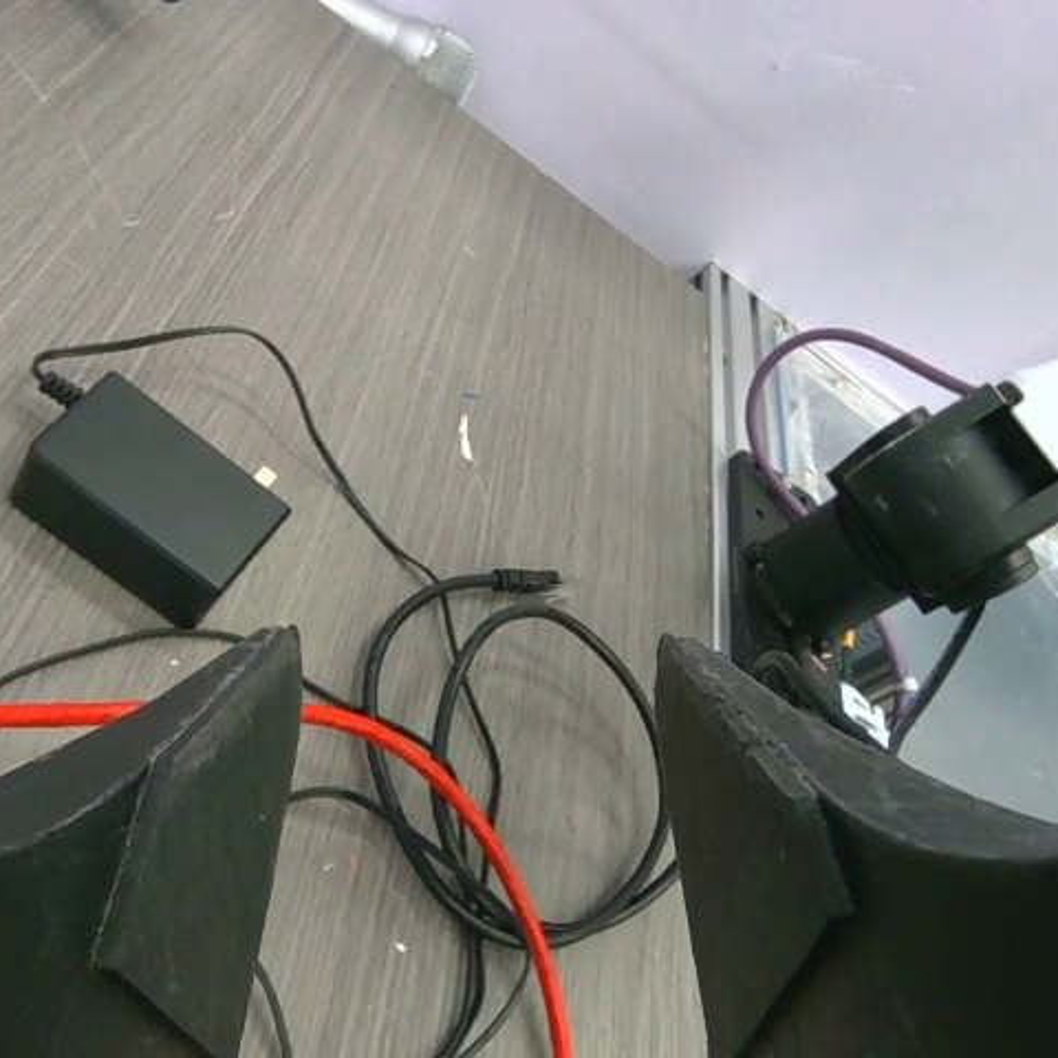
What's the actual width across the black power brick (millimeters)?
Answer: 70 millimeters.
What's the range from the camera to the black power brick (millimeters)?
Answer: 286 millimeters.
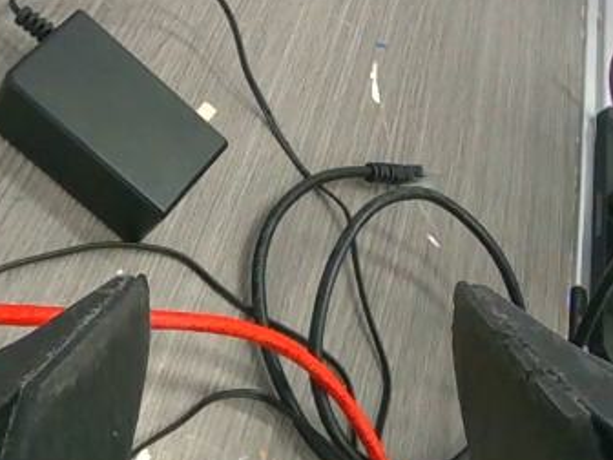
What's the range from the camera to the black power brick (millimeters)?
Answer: 267 millimeters.
